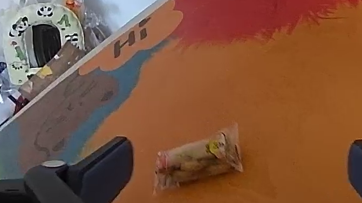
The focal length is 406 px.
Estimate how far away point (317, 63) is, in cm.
24.3
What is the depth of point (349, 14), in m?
0.259
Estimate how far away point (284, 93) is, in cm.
23.9
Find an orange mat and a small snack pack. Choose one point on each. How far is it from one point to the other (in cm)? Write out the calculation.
Orange mat: pixel (334, 69), depth ≈ 23.0 cm
Small snack pack: pixel (198, 159), depth ≈ 21.5 cm
Offset in the image plane ≈ 9.2 cm
Depth offset = 23.0 − 21.5 = 1.5 cm
Straight-line distance = √(offset in the image plane² + depth offset²) = √(9.2² + 1.5²) = 9.3 cm
